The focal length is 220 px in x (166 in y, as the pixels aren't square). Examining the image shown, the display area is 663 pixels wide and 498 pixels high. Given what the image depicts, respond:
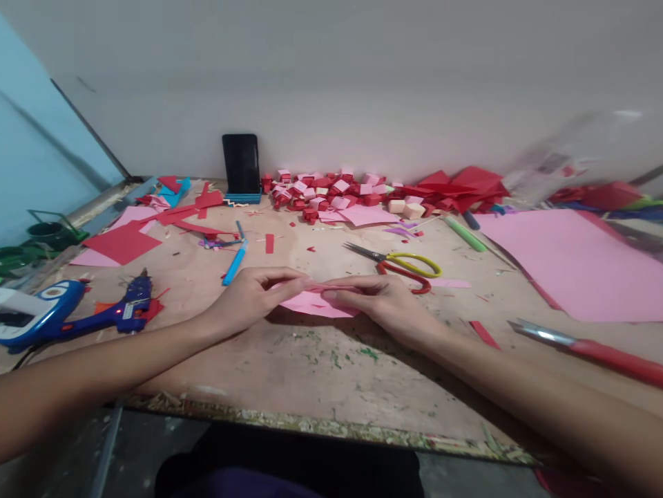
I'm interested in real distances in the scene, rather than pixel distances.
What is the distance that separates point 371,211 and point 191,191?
0.45 metres

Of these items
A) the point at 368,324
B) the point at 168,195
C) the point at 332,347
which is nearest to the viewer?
the point at 332,347

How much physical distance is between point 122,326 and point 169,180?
0.47 metres

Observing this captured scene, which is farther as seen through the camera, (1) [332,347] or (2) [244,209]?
(2) [244,209]

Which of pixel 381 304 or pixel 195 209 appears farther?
pixel 195 209

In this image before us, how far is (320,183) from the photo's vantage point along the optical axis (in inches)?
20.38

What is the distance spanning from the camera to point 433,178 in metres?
0.58

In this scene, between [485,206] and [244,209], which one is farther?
[485,206]

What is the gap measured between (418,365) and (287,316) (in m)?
0.17

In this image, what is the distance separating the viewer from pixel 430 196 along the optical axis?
547mm

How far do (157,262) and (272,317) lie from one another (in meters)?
0.24

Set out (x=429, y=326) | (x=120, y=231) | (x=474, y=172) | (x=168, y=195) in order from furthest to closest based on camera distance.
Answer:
1. (x=474, y=172)
2. (x=168, y=195)
3. (x=120, y=231)
4. (x=429, y=326)

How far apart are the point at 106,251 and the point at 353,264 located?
0.45 m

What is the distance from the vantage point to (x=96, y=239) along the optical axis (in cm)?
33.4

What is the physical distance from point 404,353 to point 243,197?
1.584 feet

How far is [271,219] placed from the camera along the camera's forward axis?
0.46 metres

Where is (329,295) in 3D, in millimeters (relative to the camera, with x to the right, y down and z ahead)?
(-5, 77, 282)

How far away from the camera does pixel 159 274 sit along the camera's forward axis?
306 mm

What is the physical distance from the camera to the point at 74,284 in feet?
0.81

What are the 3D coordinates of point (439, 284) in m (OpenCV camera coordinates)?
(0.160, 0.073, 0.390)

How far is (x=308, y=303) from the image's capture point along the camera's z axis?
0.27 m

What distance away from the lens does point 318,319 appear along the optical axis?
30.1 cm

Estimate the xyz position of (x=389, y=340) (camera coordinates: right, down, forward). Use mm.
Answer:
(68, 151, 299)
